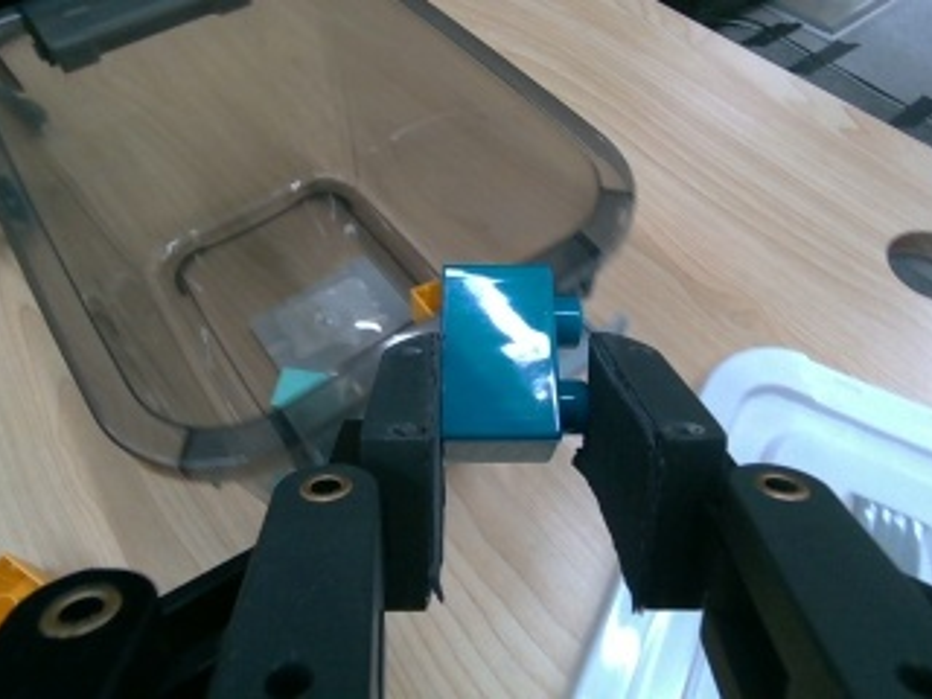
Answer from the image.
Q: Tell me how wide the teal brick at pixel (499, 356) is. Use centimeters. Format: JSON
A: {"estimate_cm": 1.8}
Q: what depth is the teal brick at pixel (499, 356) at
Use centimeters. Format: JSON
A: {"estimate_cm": 9.8}
